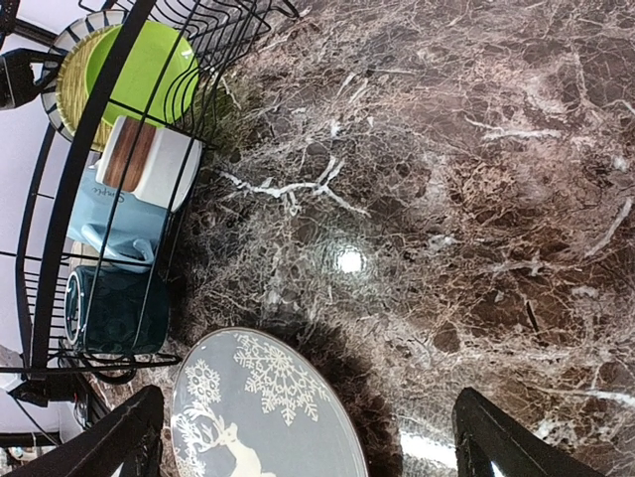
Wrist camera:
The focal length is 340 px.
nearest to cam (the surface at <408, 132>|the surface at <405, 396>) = the surface at <405, 396>
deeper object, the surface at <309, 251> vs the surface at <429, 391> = the surface at <309, 251>
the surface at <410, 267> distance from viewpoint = 19.5 centimeters
